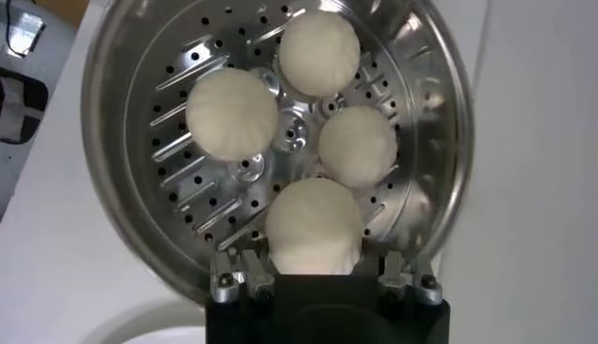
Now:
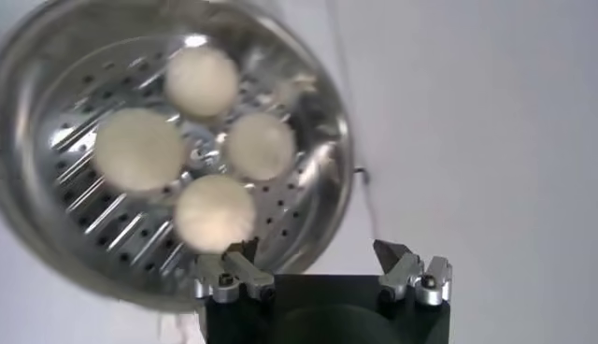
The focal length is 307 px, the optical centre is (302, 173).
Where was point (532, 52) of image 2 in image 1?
out of view
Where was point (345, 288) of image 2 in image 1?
on the gripper
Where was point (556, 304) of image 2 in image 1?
out of view
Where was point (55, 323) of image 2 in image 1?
[103, 252]
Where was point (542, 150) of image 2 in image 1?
out of view
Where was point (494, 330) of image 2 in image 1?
out of view
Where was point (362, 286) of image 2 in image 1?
on the gripper
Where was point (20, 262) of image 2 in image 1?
[86, 187]
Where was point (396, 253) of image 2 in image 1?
on the gripper
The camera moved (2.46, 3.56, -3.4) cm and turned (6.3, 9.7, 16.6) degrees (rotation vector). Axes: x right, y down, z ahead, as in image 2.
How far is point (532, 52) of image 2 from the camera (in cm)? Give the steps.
Match in image 1: out of view, so can't triangulate
Depth ≈ 44.4 cm
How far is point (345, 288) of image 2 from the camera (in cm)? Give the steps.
Match in image 1: it moves with the camera, so can't triangulate
Depth ≈ 15.2 cm
